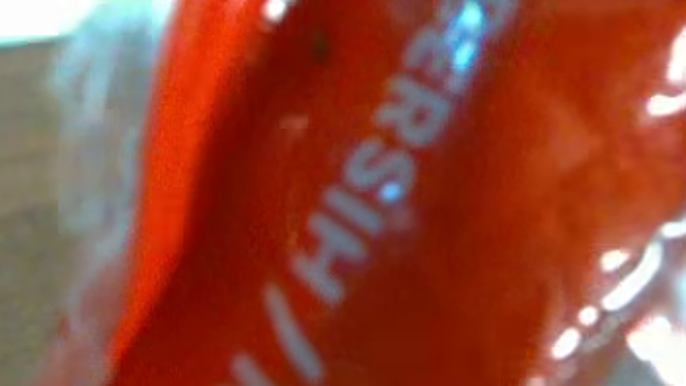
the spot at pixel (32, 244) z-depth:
524 millimeters
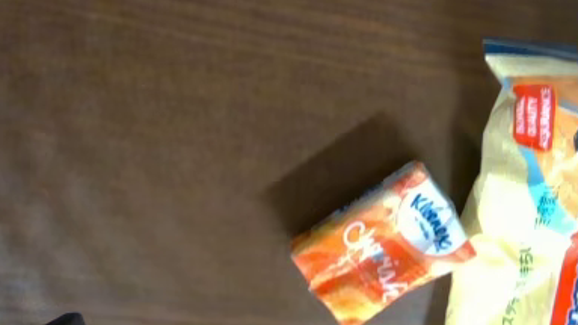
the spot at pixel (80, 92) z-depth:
247 millimeters
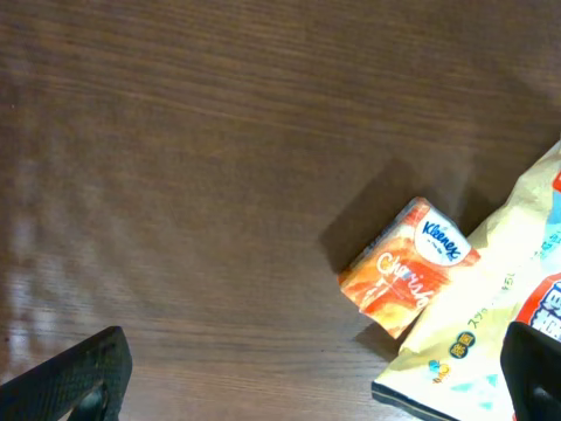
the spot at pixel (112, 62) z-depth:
236 millimeters
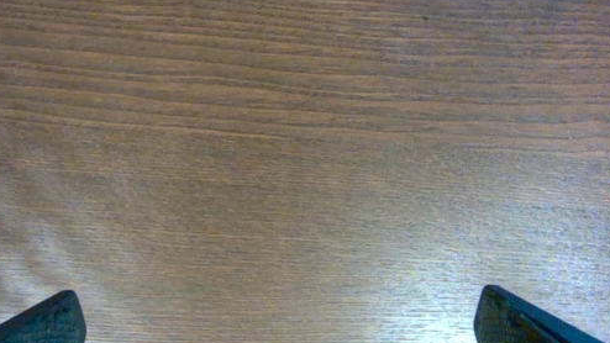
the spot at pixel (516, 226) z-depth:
213 millimeters
